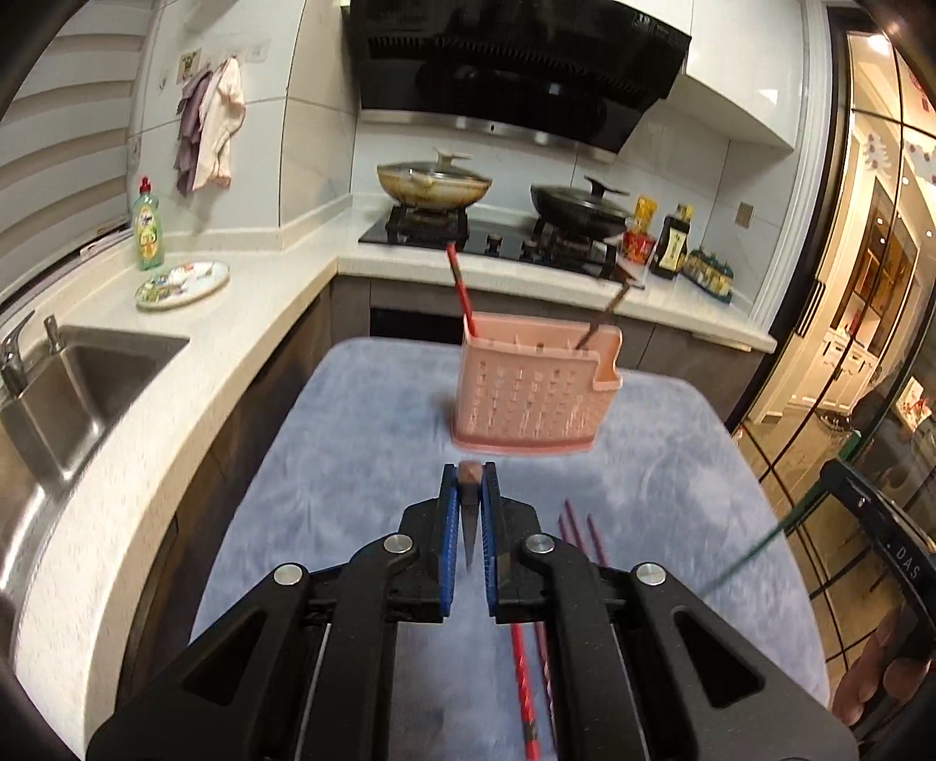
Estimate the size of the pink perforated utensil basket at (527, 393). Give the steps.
Actual size ≈ 16.1 cm
Edge pixels: (532, 453), (545, 319)
Size in the image = √((545 - 532)² + (453 - 319)²) = 135 px
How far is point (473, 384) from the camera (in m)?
0.37
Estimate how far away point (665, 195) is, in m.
1.14
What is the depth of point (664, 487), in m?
0.40
